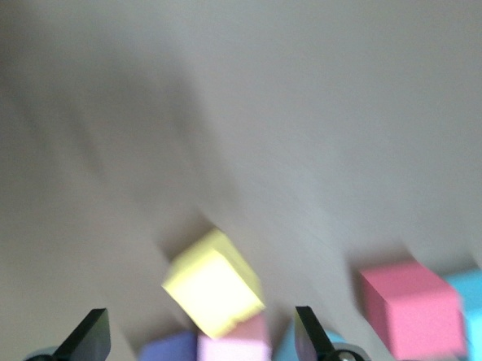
If the fingertips moved straight toward the light blue cube at <466, 284> and could travel 18cm, would they reach it? Yes or no?
No
Left or right: which way does the light blue block at <168, 359> travel to reach the light blue cube at <466, 284> in this shot?
Right
In image coordinates, must the light blue cube at <466, 284> move up or down to reach the light blue block at <168, 359>?
Down
